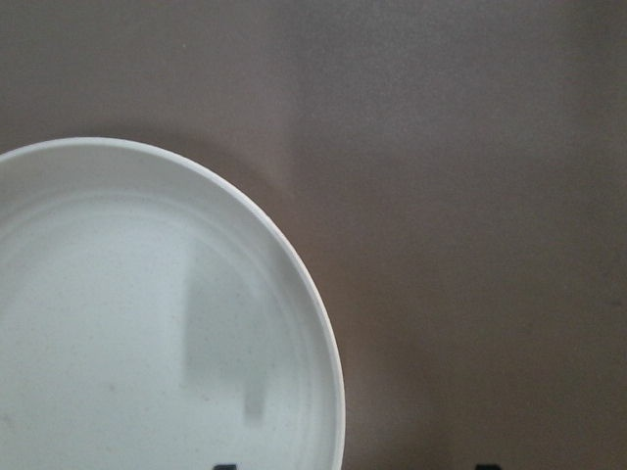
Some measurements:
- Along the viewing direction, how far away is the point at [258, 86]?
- Roughly 194 mm.
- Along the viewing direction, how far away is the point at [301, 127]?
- Roughly 191 mm.
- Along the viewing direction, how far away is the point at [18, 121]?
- Roughly 206 mm.
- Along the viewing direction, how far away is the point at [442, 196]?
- Roughly 184 mm.
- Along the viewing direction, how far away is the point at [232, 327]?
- Roughly 187 mm.
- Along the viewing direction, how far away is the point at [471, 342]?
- Roughly 182 mm.
